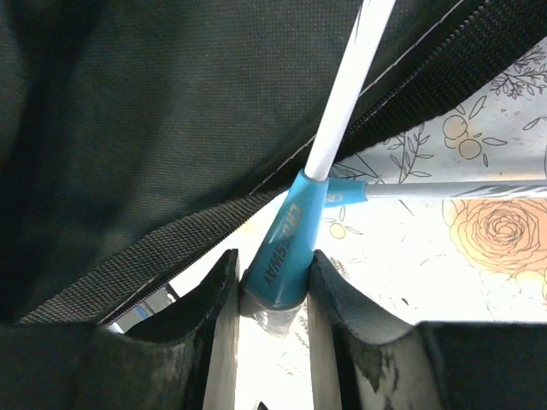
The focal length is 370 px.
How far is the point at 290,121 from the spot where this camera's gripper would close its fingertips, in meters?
0.055

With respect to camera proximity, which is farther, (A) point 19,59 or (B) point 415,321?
(B) point 415,321

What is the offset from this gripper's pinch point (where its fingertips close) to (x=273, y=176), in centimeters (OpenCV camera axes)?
(-0.1, -3.3, 1.5)

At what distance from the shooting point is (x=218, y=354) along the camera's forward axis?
0.075 metres

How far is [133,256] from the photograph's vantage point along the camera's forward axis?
162mm

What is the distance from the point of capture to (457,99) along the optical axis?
0.140 metres

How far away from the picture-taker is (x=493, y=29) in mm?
122

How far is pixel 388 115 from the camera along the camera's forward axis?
0.150 metres

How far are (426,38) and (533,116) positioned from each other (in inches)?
1.89

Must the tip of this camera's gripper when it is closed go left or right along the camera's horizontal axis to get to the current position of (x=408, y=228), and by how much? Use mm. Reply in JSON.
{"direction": "right", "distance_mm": 63}

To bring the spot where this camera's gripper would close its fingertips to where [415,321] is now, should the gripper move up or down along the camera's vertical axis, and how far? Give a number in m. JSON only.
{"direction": "down", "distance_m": 0.041}

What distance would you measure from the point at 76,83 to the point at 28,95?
2.4 centimetres

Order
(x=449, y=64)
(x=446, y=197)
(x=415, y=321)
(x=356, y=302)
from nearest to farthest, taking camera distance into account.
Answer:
1. (x=356, y=302)
2. (x=449, y=64)
3. (x=446, y=197)
4. (x=415, y=321)

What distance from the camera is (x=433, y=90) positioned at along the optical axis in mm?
139

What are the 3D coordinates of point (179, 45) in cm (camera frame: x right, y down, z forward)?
(-3.8, -6.5, 15.1)

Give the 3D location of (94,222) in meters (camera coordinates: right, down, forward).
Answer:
(-0.093, 0.009, 0.192)

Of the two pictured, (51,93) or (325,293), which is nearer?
(325,293)

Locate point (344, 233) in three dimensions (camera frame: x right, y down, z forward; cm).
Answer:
(3.8, 1.5, 19.4)

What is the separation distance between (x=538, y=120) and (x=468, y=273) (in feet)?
0.234

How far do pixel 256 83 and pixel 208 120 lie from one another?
2.7 centimetres

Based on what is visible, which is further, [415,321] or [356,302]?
[415,321]

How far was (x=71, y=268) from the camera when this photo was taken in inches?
7.73

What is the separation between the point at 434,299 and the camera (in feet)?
0.589

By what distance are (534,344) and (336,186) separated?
0.464ft

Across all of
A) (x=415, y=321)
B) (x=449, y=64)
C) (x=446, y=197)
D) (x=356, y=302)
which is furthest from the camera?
(x=415, y=321)

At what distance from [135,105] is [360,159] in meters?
0.105

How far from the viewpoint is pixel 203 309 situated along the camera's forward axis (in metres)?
0.084
